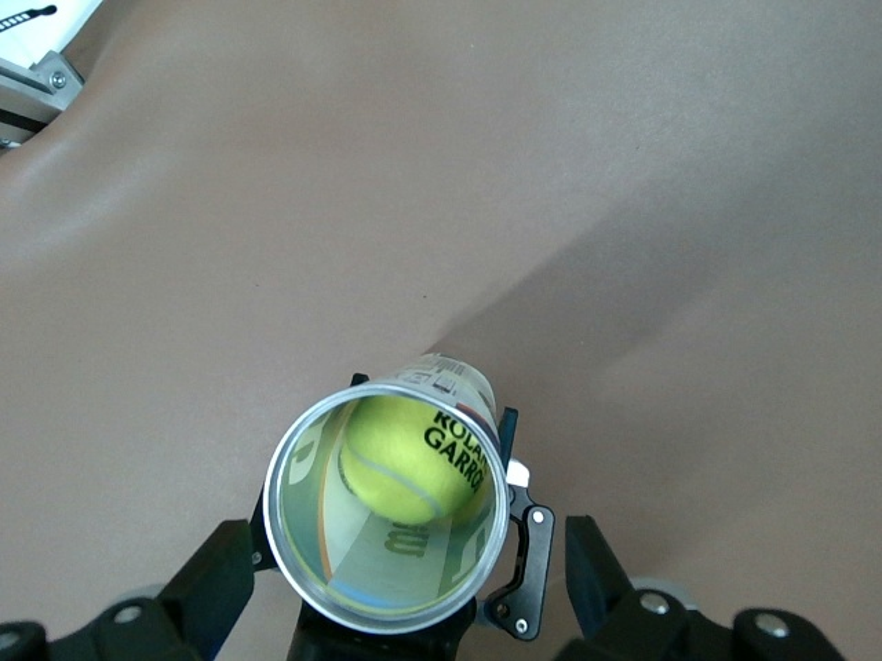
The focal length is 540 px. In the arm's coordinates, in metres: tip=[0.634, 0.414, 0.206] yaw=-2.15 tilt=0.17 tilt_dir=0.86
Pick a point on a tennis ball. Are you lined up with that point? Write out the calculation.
Tennis ball: pixel (411, 462)
Going straight down, the gripper lands at: (419, 504)
Offset right in the picture: about -0.002 m
Offset up in the picture: about 0.016 m
Picture right, in the arm's axes = (cos(yaw), sin(yaw)) = (cos(-2.15), sin(-2.15)) = (-0.547, -0.837)
Picture up, in the arm's axes = (-sin(yaw), cos(yaw)) = (0.837, -0.547)
Move = offset right * picture right + offset up * picture up = -0.002 * (-0.547, -0.837) + 0.016 * (0.837, -0.547) = (0.014, -0.007) m
Goal = tip + move = (0.634, 0.414) + (0.014, -0.007) = (0.648, 0.407) m
Length of the move = sqrt(0.014^2 + (-0.007)^2) = 0.016 m
Lined up (within 0.02 m)? 0.016 < 0.02, so yes
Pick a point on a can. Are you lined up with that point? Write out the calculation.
Can: pixel (378, 574)
Going straight down, the gripper lands at: (419, 504)
Offset right in the picture: about -0.011 m
Offset up in the picture: about -0.019 m
Picture right, in the arm's axes = (cos(yaw), sin(yaw)) = (cos(-2.15), sin(-2.15)) = (-0.547, -0.837)
Picture up, in the arm's axes = (-sin(yaw), cos(yaw)) = (0.837, -0.547)
Move = offset right * picture right + offset up * picture up = -0.011 * (-0.547, -0.837) + (-0.019) * (0.837, -0.547) = (-0.010, 0.020) m
Goal = tip + move = (0.634, 0.414) + (-0.010, 0.020) = (0.624, 0.434) m
Length of the move = sqrt((-0.010)^2 + 0.020^2) = 0.022 m
Lined up (within 0.02 m)? 0.022 >= 0.02, so no
